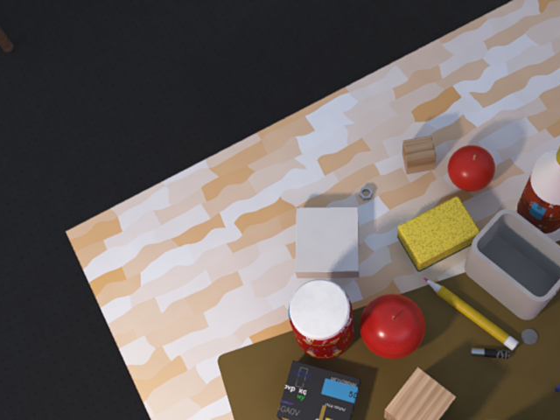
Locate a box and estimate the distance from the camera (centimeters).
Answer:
(327, 242), 107.7 centimeters

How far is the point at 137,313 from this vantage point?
1.098m

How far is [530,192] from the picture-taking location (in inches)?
39.33

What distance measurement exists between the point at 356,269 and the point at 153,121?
3.536 feet

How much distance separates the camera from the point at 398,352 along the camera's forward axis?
993 mm

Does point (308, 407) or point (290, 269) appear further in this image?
point (290, 269)

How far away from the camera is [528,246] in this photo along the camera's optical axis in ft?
3.405

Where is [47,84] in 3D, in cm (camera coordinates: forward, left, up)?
(208.7, 57.4, 31.0)

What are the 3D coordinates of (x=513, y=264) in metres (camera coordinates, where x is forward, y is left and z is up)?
(1.068, -0.296, -0.069)

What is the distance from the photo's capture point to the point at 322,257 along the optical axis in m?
1.071

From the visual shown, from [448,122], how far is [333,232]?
0.756ft

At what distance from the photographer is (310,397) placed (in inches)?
39.64

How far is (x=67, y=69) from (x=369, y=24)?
0.755 meters

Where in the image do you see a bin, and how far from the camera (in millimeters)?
[519, 261], 1069 millimeters

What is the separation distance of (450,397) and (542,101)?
0.443 meters

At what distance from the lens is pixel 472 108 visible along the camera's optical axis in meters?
1.157

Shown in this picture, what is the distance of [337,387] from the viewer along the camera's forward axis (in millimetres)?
1008

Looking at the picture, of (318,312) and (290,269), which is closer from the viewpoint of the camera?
(318,312)

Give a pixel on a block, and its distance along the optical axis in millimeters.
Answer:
(418, 155), 1094 millimeters

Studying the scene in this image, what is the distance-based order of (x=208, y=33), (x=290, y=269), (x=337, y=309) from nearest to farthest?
(x=337, y=309), (x=290, y=269), (x=208, y=33)
